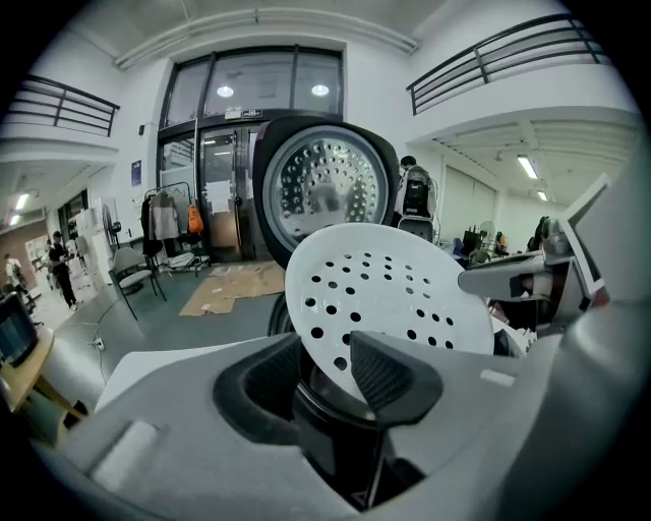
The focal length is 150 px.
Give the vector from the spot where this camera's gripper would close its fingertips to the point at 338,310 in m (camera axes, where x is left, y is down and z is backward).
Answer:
(-0.004, -0.008, -0.020)

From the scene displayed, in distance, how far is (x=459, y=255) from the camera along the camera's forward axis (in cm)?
301.1

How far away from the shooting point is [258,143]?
0.163m

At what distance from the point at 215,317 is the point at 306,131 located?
1.761 m

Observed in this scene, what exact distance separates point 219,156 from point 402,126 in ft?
10.800

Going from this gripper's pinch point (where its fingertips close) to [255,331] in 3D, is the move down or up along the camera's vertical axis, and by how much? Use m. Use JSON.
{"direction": "down", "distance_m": 0.608}

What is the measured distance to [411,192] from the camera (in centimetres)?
108.6

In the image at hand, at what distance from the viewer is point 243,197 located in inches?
93.00

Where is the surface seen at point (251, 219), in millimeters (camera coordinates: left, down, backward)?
(1275, -693, -2523)

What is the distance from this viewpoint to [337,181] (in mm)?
240

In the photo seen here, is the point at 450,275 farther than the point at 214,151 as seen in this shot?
No

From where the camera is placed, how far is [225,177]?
2.168 m

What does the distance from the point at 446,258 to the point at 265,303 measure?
1750mm

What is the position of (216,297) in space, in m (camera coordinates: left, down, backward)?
(1.321, 0.481, -1.628)

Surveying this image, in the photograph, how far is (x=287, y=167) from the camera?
7.87 inches

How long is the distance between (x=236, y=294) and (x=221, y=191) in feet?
5.933

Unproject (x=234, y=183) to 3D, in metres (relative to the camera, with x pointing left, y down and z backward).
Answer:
(1.520, -1.272, -2.242)

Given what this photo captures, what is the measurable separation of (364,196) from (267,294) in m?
1.790

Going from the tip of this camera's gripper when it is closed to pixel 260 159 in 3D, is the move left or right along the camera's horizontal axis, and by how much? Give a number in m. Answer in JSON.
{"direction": "left", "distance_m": 0.091}

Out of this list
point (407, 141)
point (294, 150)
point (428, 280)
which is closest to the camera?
point (428, 280)

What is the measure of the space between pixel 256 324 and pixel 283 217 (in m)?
1.426

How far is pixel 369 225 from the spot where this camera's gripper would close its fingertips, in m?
0.121

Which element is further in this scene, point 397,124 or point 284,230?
point 397,124

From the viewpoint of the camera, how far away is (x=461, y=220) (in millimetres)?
3154

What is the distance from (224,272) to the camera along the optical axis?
2264 millimetres

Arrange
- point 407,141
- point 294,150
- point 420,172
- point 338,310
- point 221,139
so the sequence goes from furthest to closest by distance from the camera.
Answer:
point 407,141
point 221,139
point 420,172
point 294,150
point 338,310

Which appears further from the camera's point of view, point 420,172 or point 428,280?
point 420,172
